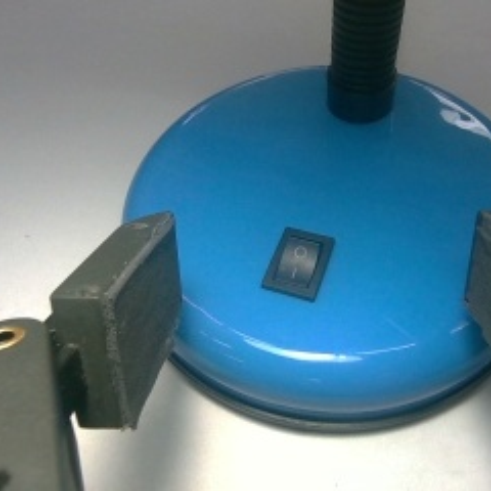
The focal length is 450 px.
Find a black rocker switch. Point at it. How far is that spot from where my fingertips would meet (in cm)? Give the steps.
Where the fingertips would meet: at (327, 271), depth ≈ 11.2 cm
Black rocker switch: at (299, 260), depth ≈ 12.4 cm
Forward = object depth − fingertip depth = 12.4 − 11.2 = 1.2 cm
Right of the fingertips ≈ -0.7 cm
Down from the fingertips ≈ -0.2 cm
Total distance = √(forward² + right² + down²) = √(1.2² + (-0.7)² + (-0.2)²) = 1.4 cm
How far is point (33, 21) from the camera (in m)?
0.262
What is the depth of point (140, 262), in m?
0.078
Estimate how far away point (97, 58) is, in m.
0.236
